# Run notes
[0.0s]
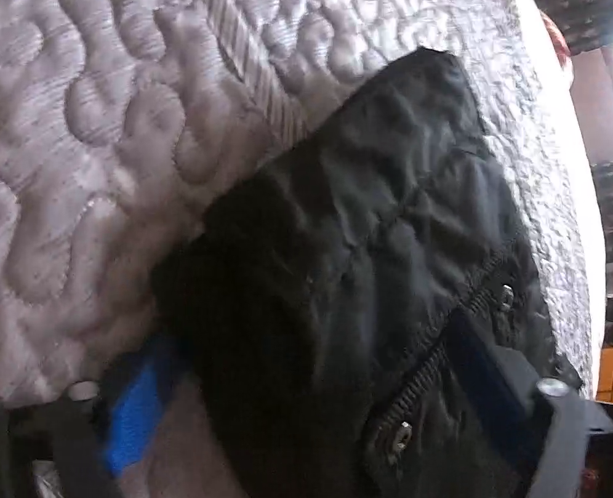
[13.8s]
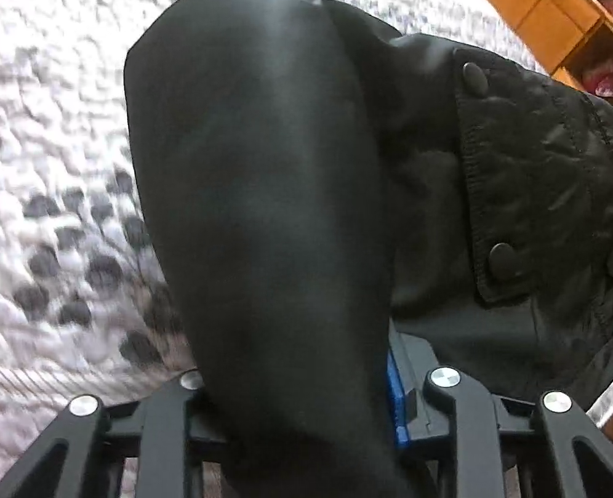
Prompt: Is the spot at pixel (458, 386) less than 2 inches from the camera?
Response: No

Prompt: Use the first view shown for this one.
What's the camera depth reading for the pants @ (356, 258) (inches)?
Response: 4.2

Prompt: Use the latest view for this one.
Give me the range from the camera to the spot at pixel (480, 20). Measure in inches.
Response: 24.8

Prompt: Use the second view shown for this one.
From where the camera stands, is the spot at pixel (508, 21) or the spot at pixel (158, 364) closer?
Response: spot at pixel (158, 364)

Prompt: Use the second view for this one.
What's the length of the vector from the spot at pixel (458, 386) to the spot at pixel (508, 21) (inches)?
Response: 95.8

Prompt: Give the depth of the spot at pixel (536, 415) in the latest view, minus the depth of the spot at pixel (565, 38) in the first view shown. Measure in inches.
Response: -79.8

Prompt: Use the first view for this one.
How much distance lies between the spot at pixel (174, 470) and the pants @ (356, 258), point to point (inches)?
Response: 3.6

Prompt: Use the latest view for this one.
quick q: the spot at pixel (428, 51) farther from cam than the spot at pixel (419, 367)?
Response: Yes

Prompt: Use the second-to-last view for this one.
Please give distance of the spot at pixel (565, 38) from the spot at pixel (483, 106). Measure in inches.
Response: 118.5

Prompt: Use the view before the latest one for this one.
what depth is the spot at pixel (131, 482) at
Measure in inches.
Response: 3.7

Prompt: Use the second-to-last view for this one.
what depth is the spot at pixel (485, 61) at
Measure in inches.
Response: 11.8

